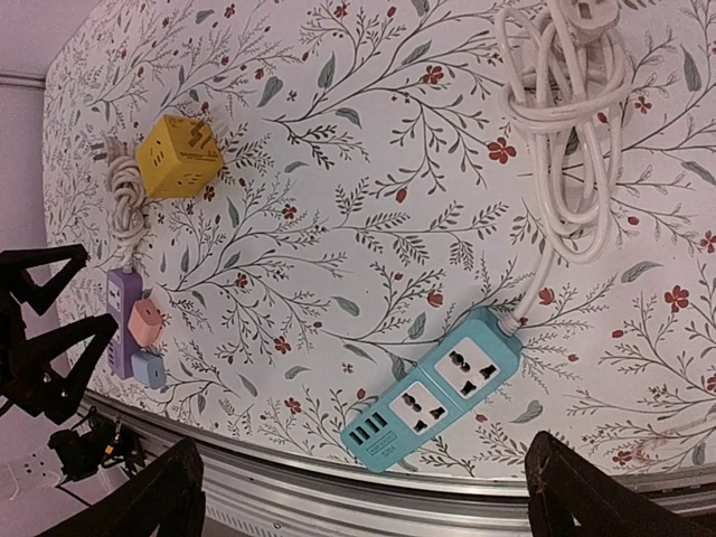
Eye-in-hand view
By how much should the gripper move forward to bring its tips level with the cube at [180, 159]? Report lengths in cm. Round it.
25
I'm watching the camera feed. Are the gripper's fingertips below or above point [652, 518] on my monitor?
Above
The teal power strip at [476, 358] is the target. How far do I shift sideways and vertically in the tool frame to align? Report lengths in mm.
right 76, down 67
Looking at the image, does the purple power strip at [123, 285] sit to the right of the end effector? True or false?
False
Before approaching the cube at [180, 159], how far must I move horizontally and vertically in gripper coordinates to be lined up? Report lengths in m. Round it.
left 0.16, up 0.05
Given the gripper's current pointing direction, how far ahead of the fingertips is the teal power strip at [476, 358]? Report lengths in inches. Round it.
5
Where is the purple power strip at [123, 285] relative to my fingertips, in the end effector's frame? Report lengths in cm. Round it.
left 30, down 11, forward 31
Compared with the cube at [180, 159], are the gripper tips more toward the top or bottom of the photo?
Bottom
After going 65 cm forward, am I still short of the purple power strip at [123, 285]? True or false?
False
